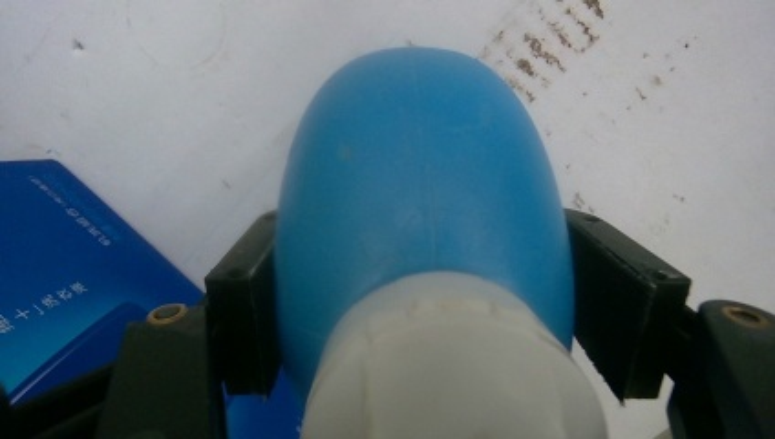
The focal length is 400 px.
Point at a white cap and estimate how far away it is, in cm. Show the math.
Position in the image: (445, 363)
Edges: (324, 355), (569, 355)
Span in the image = 569 - 324 = 245 px
Physical span ≈ 2.3 cm
Depth = focal length · physical span / span in the image = 400 · 2.3 / 245 = 3.8 cm
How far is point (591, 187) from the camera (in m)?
0.225
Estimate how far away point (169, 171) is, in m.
0.219
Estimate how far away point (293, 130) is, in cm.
21.5
